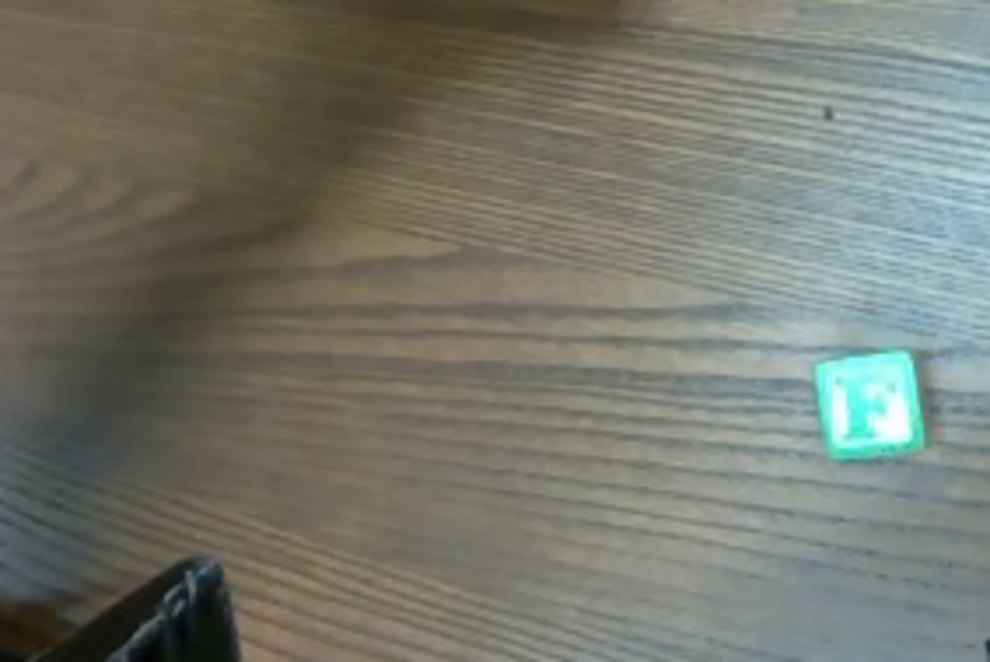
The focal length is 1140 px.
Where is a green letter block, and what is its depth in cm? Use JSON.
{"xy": [872, 404], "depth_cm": 34.0}
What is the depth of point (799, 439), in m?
0.376
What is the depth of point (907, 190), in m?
0.371
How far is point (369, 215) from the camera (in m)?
0.437
